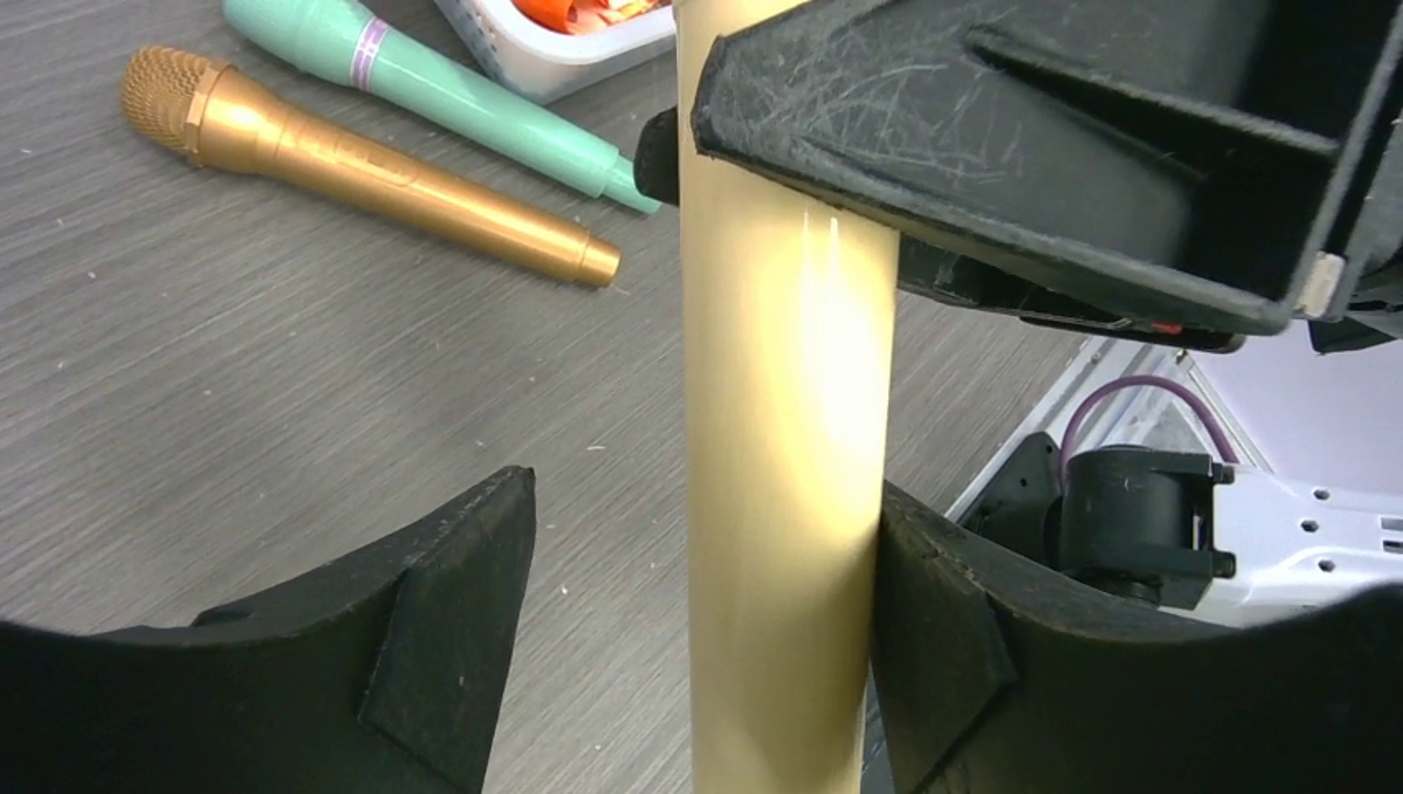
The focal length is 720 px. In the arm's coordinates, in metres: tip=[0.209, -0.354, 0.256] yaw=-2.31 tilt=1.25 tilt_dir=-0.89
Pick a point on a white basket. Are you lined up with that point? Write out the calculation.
White basket: at (571, 58)
Spot straight below the gripper: (689, 486)
Gap right in the picture ~ -0.007 m
Gap up in the picture ~ 0.220 m
Picture right, in the arm's axes = (cos(yaw), sin(yaw)) = (cos(-2.31), sin(-2.31)) = (-0.674, -0.739)
Picture up, in the arm's axes = (-sin(yaw), cos(yaw)) = (0.739, -0.674)
Move = gap right * picture right + gap up * picture up = -0.007 * (-0.674, -0.739) + 0.220 * (0.739, -0.674) = (0.167, -0.143) m
New position = tip + move = (0.209, -0.354) + (0.167, -0.143) = (0.376, -0.497) m
Distance to move = sqrt(0.167**2 + (-0.143)**2) = 0.220 m
Lined up (within 0.02 m)? 0.220 >= 0.02, so no
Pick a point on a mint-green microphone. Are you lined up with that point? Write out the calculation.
Mint-green microphone: at (323, 33)
Spot straight below the gripper: (689, 486)
Gap right in the picture ~ -0.115 m
Gap up in the picture ~ 0.251 m
Picture right, in the arm's axes = (cos(yaw), sin(yaw)) = (cos(-2.31), sin(-2.31)) = (-0.674, -0.739)
Picture up, in the arm's axes = (-sin(yaw), cos(yaw)) = (0.739, -0.674)
Move = gap right * picture right + gap up * picture up = -0.115 * (-0.674, -0.739) + 0.251 * (0.739, -0.674) = (0.263, -0.084) m
New position = tip + move = (0.209, -0.354) + (0.263, -0.084) = (0.472, -0.438) m
Distance to move = sqrt(0.263**2 + (-0.084)**2) = 0.276 m
Lined up (within 0.02 m)? 0.276 >= 0.02, so no
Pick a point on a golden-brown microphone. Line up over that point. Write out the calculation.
Golden-brown microphone: at (197, 106)
Spot straight below the gripper: (689, 486)
Gap right in the picture ~ -0.154 m
Gap up in the picture ~ 0.190 m
Picture right, in the arm's axes = (cos(yaw), sin(yaw)) = (cos(-2.31), sin(-2.31)) = (-0.674, -0.739)
Picture up, in the arm's axes = (-sin(yaw), cos(yaw)) = (0.739, -0.674)
Move = gap right * picture right + gap up * picture up = -0.154 * (-0.674, -0.739) + 0.190 * (0.739, -0.674) = (0.244, -0.014) m
New position = tip + move = (0.209, -0.354) + (0.244, -0.014) = (0.453, -0.368) m
Distance to move = sqrt(0.244**2 + (-0.014)**2) = 0.244 m
Lined up already (within 0.02 m)? 0.244 >= 0.02, so no
